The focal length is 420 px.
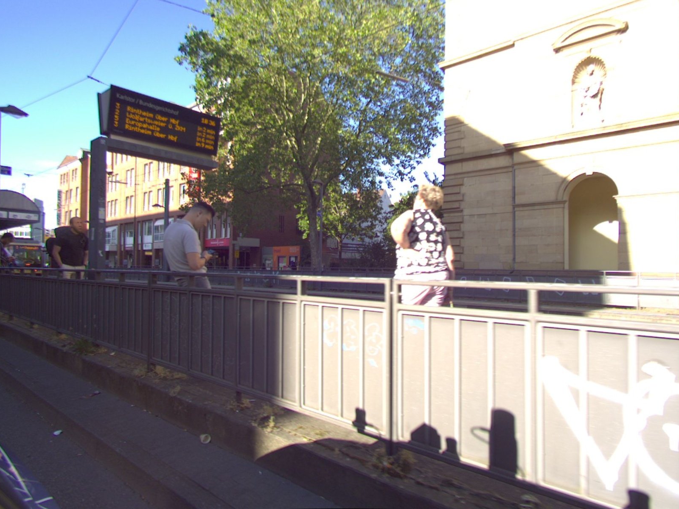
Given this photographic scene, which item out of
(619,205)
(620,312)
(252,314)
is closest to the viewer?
(620,312)

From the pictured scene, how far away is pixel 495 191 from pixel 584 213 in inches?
172

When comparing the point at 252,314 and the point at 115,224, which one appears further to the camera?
the point at 115,224

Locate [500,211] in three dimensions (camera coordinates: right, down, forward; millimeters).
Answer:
(7093, -1850, 18467)

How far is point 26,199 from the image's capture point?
1233 cm

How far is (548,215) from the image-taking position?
1690 centimetres

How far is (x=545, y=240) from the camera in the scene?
16927 mm

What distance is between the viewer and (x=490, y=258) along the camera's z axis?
18719 mm

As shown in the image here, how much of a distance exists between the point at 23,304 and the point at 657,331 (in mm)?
11684

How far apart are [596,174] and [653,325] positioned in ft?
33.1

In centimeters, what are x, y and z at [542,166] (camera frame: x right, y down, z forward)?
(823, -345, 1704)

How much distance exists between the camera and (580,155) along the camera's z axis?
1610cm

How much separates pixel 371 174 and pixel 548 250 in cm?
1446

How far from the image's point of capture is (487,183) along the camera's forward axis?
18.9 m

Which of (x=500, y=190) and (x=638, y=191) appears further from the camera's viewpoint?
(x=500, y=190)

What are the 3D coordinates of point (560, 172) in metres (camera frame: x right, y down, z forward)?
(8.75, -3.16, 16.60)

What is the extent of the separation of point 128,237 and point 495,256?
48.0 metres

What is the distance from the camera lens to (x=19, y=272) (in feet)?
24.1

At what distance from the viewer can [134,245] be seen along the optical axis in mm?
50990

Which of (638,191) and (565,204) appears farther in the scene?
(565,204)

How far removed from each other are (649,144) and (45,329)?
18.1m

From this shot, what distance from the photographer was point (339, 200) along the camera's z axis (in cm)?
3467

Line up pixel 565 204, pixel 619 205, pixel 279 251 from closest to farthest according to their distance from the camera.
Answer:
pixel 619 205 < pixel 565 204 < pixel 279 251
